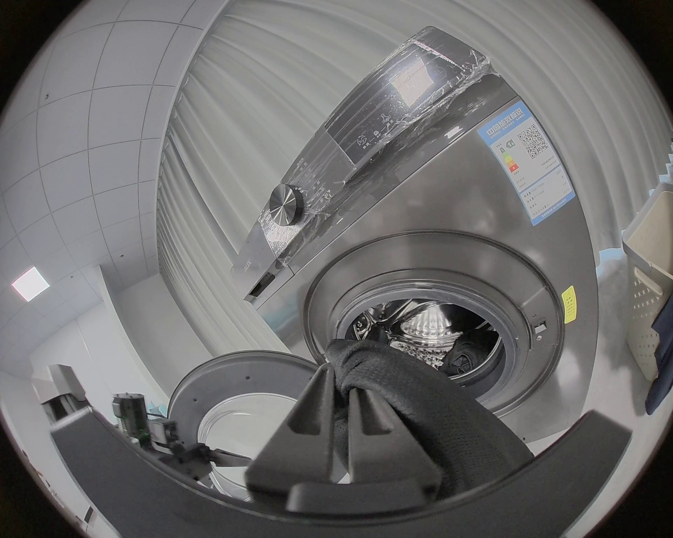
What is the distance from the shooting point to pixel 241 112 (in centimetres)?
77.5

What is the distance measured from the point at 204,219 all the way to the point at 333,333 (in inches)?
59.52

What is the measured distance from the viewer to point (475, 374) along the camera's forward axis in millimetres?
288

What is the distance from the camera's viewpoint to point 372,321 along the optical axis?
66.0 cm

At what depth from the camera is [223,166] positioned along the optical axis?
0.967 m

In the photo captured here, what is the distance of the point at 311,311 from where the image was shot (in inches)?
13.36

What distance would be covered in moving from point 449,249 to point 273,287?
30.4 centimetres

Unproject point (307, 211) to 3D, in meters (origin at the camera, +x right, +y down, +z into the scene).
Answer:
(-0.039, -0.075, 0.232)

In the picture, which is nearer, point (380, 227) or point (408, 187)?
point (408, 187)

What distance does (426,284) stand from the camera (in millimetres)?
213

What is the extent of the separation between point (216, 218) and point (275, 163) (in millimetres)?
713

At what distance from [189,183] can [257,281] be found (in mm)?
1617

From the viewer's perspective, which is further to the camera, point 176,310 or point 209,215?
point 176,310

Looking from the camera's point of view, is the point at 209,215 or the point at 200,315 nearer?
the point at 209,215

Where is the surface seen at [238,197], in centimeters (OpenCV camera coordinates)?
(-61.2, -44.3, 99.9)

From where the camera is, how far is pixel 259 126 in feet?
2.510

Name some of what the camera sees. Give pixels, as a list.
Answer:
- dark blue cloth (663, 351)
- garment (434, 412)
- basket (649, 281)

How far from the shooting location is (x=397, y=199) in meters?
0.182
